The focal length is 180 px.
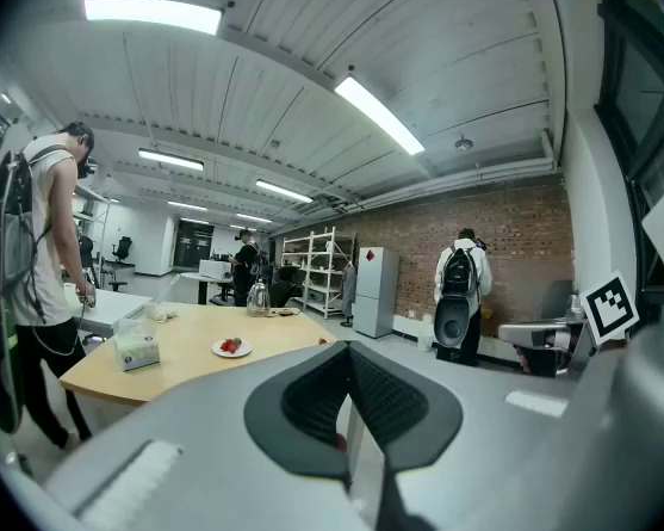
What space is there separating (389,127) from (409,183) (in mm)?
1949

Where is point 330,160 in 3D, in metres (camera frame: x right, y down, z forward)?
(-0.037, -1.741, 2.709)

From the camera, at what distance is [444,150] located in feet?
6.42

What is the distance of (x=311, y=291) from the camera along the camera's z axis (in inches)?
206.74

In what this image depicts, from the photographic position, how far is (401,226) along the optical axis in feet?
10.38

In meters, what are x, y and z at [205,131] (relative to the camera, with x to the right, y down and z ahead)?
(-1.914, -1.937, 1.975)

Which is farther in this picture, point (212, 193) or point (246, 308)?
point (212, 193)

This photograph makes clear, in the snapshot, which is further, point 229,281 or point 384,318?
point 384,318

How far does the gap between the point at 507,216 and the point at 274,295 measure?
2977 mm

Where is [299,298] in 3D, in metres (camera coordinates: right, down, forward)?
(-0.876, 0.909, 4.837)

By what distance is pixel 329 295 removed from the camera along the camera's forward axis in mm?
4280

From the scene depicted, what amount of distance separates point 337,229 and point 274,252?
2052 mm

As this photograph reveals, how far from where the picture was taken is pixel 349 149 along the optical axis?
237.0 cm

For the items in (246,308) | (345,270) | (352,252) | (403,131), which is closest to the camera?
(246,308)

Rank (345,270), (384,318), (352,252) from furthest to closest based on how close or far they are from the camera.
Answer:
(352,252)
(345,270)
(384,318)

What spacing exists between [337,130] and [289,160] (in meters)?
1.16

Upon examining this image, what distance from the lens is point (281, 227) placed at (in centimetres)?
593.3

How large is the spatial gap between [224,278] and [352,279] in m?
2.19

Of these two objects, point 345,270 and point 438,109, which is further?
point 345,270

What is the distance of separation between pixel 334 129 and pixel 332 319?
11.373ft

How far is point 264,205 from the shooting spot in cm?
509.3

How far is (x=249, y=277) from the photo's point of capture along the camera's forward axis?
2.50m

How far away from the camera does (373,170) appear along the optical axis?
2846 millimetres
